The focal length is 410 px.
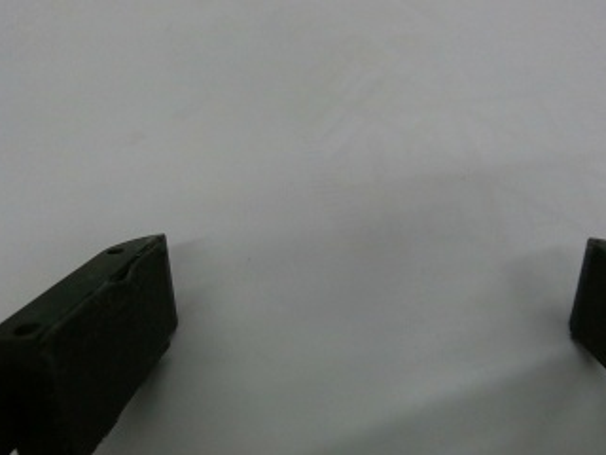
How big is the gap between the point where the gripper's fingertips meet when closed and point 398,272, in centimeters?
1.2

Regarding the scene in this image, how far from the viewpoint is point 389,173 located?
13.1cm

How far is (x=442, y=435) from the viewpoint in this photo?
9.8 cm

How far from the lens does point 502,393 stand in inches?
3.96

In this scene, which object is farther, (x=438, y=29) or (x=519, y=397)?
(x=438, y=29)

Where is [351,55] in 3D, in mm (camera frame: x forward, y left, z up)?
(154, -18, 65)

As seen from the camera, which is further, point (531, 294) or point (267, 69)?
point (267, 69)

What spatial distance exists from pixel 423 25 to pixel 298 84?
2.25 inches

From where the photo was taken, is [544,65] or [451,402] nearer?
[451,402]

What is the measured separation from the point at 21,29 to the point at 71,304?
0.528 ft

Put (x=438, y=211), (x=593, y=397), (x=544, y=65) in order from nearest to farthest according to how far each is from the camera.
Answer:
(x=593, y=397)
(x=438, y=211)
(x=544, y=65)

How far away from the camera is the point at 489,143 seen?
0.13m

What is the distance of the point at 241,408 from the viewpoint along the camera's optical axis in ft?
0.34

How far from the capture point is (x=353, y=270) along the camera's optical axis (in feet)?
0.39

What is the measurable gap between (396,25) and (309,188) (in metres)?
0.08

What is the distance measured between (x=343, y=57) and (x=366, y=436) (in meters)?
0.13

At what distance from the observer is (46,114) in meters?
0.15

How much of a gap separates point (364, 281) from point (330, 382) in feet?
0.09

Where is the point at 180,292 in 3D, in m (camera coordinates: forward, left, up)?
(0.120, 0.035, -0.019)

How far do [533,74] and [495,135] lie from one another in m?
0.03

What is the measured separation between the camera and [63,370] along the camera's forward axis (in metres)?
0.06

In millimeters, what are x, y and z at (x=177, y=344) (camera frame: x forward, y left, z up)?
(111, 33, -31)

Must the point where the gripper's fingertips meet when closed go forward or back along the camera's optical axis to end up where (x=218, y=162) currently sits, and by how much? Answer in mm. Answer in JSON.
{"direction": "forward", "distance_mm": 25}

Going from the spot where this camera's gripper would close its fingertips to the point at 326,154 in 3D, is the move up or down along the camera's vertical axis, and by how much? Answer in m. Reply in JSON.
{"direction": "up", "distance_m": 0.032}

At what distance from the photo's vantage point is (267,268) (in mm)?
121

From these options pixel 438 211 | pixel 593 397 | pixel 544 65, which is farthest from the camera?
pixel 544 65

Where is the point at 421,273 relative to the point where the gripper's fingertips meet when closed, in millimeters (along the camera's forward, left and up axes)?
(3, -16, -6)
